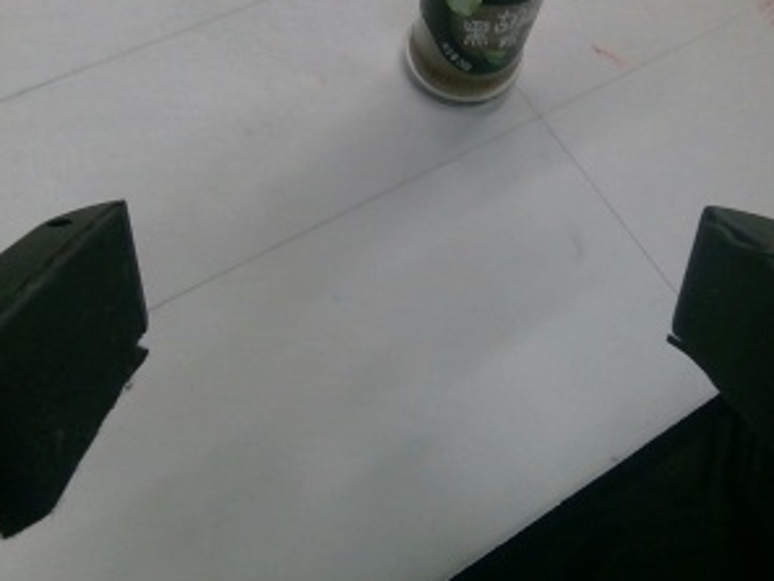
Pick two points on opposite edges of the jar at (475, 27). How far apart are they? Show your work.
True size ≈ 3.3 cm
Edge pixels: (421, 13), (525, 41)
Size in pixels = √((525 - 421)² + (41 - 13)²) = 108 px
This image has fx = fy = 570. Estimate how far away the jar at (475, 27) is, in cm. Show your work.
Distance from the camera = focal length · true size / size in pixels = 570 · 3.3 / 108 = 17.4 cm
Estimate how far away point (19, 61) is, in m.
0.19
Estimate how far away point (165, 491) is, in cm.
14.7
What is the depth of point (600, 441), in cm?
16.1
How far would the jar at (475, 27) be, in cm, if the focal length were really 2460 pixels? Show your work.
Distance from the camera = focal length · true size / size in pixels = 2460 · 3.3 / 108 = 75.2 cm
